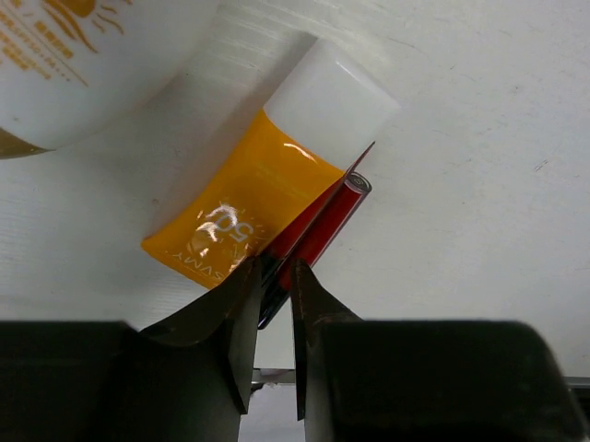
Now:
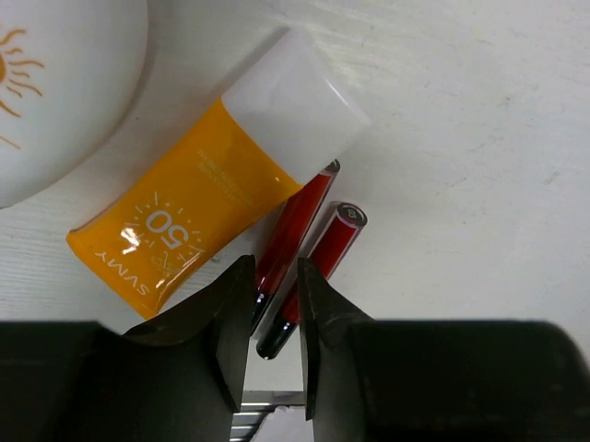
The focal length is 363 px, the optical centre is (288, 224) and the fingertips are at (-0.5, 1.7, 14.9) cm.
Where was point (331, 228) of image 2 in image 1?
[337, 194]
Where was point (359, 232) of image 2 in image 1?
[363, 199]
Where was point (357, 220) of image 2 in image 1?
[362, 186]
